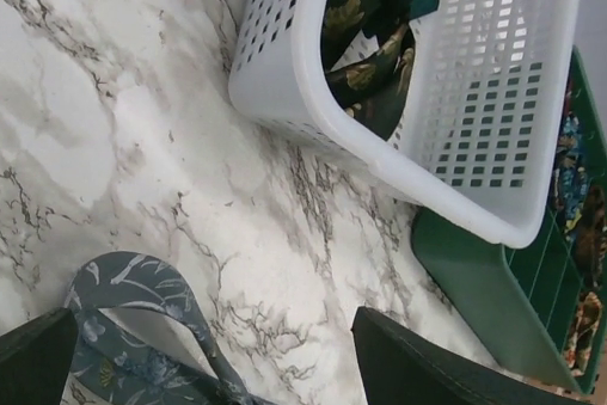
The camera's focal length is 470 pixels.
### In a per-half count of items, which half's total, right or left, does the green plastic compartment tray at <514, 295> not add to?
Left

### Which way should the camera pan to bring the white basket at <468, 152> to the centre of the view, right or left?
Right

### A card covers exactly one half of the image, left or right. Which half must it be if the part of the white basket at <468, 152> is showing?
Left

